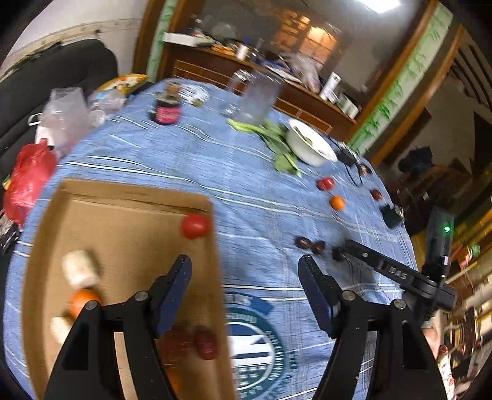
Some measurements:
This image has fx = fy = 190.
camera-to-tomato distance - 20.7 centimeters
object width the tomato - 3.3 centimeters
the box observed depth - 17.7 centimeters
